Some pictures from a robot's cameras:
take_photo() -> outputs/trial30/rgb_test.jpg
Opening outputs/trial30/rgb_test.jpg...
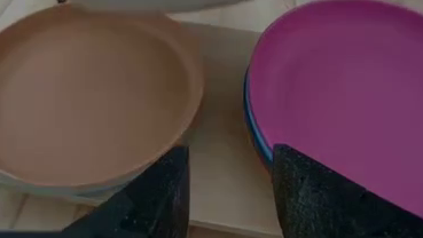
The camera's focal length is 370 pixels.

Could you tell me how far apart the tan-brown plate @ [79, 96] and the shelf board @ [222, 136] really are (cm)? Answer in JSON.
{"estimate_cm": 12.2}

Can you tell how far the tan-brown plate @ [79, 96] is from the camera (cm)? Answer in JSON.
{"estimate_cm": 30.5}

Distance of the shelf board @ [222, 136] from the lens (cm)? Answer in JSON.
{"estimate_cm": 29.5}

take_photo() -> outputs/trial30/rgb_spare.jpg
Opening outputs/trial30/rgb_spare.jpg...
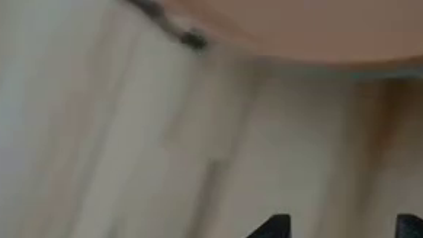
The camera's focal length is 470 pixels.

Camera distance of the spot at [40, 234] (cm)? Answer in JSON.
{"estimate_cm": 24.0}

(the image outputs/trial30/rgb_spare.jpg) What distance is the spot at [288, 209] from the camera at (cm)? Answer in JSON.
{"estimate_cm": 18.6}

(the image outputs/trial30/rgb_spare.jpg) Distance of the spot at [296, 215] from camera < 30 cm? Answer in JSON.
{"estimate": true}

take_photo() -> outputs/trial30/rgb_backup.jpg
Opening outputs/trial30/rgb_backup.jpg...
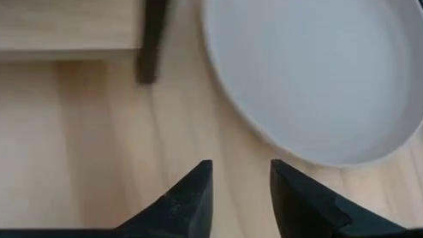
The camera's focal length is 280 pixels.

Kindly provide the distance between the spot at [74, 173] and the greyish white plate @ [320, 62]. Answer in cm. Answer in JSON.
{"estimate_cm": 18.6}

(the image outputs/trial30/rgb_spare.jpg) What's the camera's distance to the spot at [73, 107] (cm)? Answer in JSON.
{"estimate_cm": 25.3}

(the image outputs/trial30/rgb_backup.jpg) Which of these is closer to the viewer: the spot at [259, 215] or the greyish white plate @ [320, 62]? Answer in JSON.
{"estimate": "spot at [259, 215]"}

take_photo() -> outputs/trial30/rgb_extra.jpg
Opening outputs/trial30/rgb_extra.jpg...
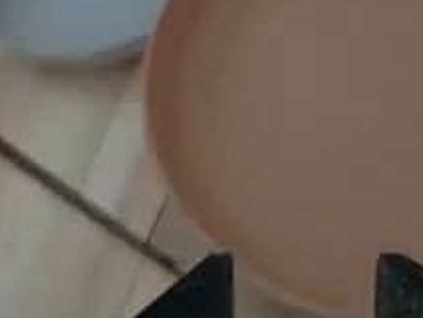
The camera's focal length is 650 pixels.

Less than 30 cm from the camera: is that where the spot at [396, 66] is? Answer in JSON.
{"estimate": true}

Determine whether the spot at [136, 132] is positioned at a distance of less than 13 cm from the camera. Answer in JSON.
{"estimate": false}

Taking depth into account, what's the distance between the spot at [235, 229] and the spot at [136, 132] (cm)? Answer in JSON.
{"estimate_cm": 10.8}

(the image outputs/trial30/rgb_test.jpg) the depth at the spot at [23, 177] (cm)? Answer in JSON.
{"estimate_cm": 25.2}

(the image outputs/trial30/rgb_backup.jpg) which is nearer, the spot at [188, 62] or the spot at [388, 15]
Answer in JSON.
{"estimate": "spot at [188, 62]"}

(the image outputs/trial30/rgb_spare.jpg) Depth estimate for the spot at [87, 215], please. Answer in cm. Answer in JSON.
{"estimate_cm": 23.1}

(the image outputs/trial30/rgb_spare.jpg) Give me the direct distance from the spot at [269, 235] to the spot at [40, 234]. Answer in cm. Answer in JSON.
{"estimate_cm": 17.9}

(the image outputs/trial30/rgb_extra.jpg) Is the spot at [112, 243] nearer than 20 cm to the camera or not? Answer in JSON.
{"estimate": false}

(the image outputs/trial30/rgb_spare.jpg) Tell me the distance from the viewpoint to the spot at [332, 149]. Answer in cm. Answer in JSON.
{"estimate_cm": 18.5}

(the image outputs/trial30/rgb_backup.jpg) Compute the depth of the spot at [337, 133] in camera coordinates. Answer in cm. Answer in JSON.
{"estimate_cm": 20.2}

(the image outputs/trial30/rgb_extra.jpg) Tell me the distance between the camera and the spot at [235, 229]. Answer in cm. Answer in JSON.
{"estimate_cm": 21.5}

